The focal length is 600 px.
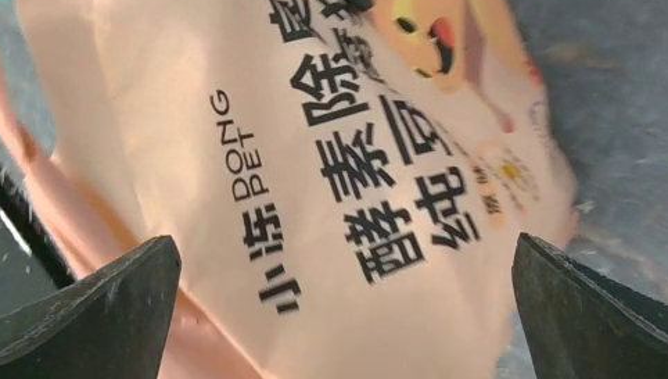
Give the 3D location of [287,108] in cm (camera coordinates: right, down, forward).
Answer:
(-1.4, -2.5, 18.8)

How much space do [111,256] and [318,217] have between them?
61 mm

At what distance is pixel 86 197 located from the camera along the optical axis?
158 mm

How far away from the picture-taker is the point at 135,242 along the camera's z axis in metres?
0.163

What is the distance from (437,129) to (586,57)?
191 millimetres

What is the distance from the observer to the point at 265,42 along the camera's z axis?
189 millimetres

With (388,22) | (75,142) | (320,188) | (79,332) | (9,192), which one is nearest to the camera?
(79,332)

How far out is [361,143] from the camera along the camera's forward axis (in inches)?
7.77

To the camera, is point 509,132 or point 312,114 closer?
point 312,114

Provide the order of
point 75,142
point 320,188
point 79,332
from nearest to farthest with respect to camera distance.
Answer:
point 79,332 < point 75,142 < point 320,188

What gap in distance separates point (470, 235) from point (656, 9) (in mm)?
239

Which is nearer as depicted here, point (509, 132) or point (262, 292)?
point (262, 292)

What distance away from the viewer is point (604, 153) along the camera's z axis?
0.364 m

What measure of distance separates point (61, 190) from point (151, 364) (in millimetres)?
53

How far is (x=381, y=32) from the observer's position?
0.245m

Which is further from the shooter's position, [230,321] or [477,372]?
[477,372]

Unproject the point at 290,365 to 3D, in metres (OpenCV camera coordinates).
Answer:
(-0.012, 0.051, 0.175)

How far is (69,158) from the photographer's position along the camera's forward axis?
0.521 ft

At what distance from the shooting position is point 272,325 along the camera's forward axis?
17.4 cm

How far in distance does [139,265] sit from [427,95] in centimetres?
15.4

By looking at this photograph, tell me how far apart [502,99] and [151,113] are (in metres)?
0.183

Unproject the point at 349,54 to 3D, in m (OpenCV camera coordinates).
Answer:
(0.006, -0.047, 0.209)

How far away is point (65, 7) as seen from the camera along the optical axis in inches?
6.47
